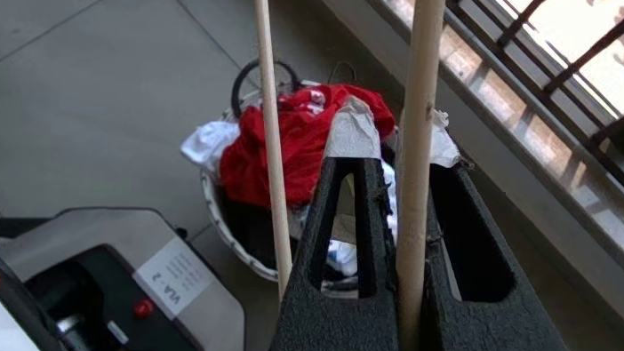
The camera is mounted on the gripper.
The distance from the spot at pixel <622, 233> to the laundry basket at <215, 214> is seventy-three centimetres.
From the lens, the spot at pixel <548, 178> is about one hundred seven centimetres away.
The laundry basket at <215, 214> sits ninety-three centimetres from the camera.
Seen from the camera, the spot at pixel <198, 150> lies at a depth of ninety-five centimetres.
Measured in 3D, the distance from the spot at pixel <20, 95> to the spot at pixel <487, 25> is one hundred centimetres.
The Euclidean distance from the spot at pixel <198, 150> to the spot at pixel <548, 178> measures sixty-four centimetres.
The distance between the lens and the spot at pixel <487, 25> is one hundred eight centimetres.
